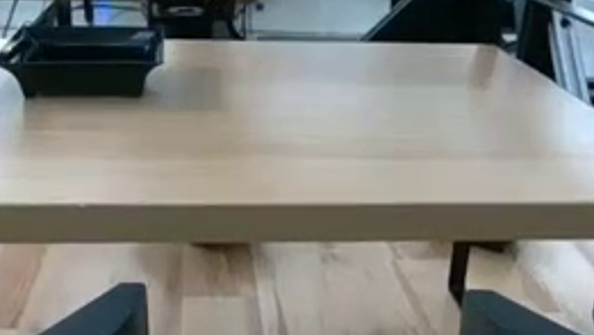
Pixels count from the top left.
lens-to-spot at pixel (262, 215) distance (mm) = 220
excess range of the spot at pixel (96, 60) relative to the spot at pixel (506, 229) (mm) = 67
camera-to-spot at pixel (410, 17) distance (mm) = 953
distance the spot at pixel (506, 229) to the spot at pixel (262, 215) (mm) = 76
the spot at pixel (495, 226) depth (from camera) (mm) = 231
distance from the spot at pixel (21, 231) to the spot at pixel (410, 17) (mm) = 801
